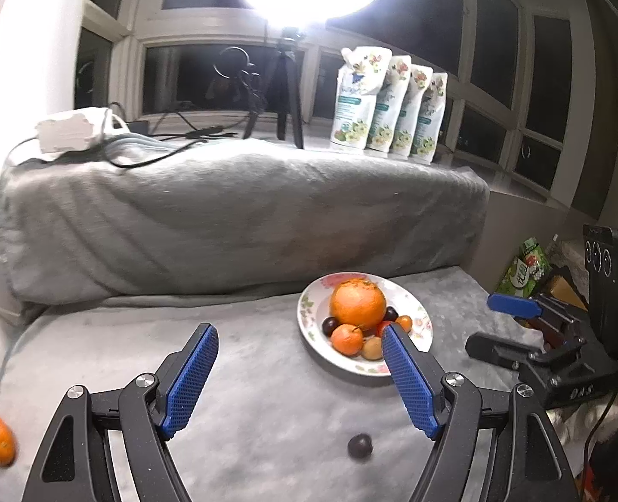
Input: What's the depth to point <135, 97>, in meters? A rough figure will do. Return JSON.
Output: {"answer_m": 0.70}
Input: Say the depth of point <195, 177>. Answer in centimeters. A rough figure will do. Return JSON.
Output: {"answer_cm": 25}
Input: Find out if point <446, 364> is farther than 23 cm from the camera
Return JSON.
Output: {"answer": true}
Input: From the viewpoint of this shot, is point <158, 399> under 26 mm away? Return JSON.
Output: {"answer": false}
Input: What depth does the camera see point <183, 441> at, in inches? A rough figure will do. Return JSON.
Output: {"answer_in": 7}
